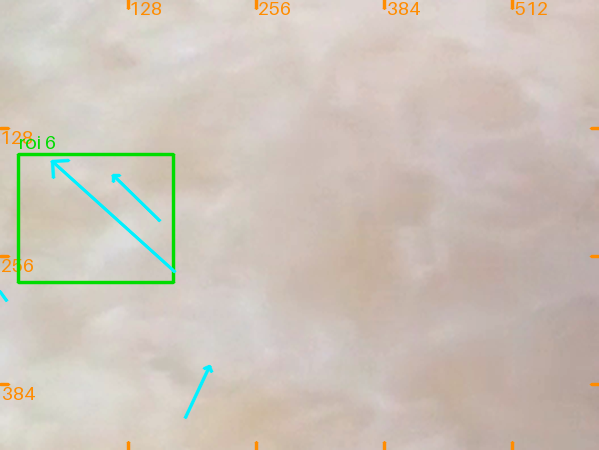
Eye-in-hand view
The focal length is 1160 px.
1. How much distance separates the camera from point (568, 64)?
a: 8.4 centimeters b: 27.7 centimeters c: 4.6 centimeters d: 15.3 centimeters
b
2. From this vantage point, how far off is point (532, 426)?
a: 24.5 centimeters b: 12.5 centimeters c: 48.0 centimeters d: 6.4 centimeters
a
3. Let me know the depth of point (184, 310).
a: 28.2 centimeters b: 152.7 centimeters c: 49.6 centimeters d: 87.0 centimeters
a
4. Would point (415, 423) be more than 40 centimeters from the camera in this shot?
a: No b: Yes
a
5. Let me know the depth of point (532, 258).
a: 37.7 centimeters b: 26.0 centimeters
b
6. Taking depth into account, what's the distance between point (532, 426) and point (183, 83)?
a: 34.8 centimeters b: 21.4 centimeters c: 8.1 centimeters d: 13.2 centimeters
d
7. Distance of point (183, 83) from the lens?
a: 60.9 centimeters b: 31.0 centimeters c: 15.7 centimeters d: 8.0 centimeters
b
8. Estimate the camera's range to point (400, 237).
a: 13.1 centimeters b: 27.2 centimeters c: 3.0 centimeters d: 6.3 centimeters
b
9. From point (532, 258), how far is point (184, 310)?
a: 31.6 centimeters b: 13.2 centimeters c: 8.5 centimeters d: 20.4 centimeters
c
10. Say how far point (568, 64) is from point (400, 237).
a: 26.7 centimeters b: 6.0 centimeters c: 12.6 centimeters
b
